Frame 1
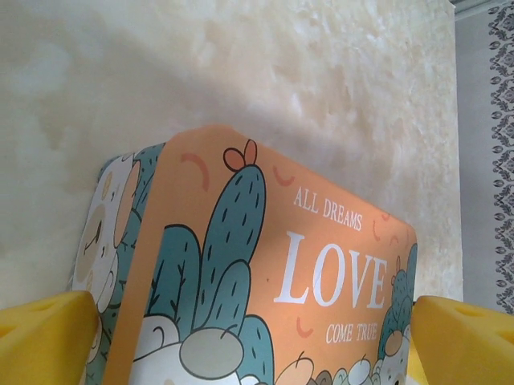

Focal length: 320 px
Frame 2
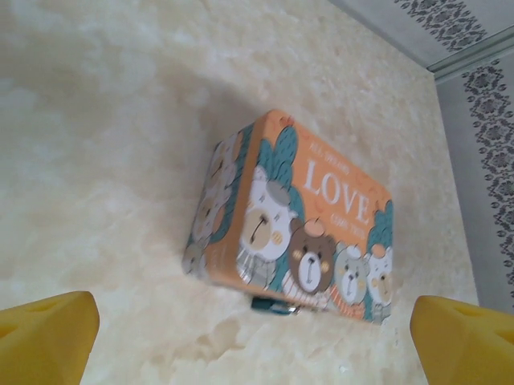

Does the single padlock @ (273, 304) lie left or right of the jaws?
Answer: right
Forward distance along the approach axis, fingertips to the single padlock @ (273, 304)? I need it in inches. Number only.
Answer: 4.8
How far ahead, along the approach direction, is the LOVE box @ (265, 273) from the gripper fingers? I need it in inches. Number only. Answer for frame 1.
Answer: 0.4
